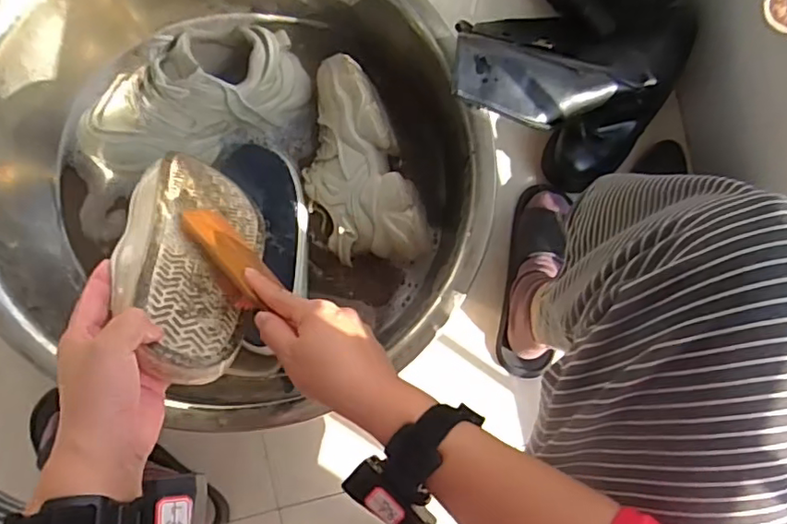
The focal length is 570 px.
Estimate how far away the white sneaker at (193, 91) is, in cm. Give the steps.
Opposite edges: (75, 128), (315, 105)
Physical span parallel to the image plane ≈ 28.3 cm
Span in pixels = sqrt((315 - 75)^2 + (128 - 105)^2) = 241 px
Depth = focal length * physical span / span in pixels = 570 * 28.3 / 241 = 66.9 cm
